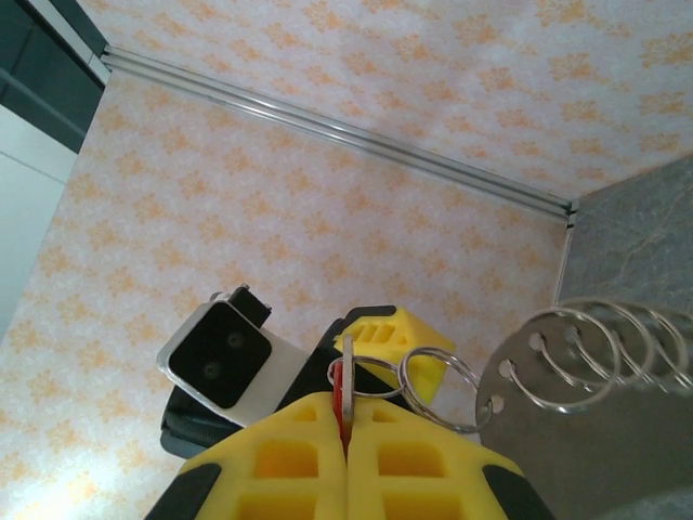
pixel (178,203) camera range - 79.8 centimetres
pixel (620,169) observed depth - 68.1 centimetres
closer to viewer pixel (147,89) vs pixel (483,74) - Pixel (483,74)
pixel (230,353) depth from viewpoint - 21.2 centimetres
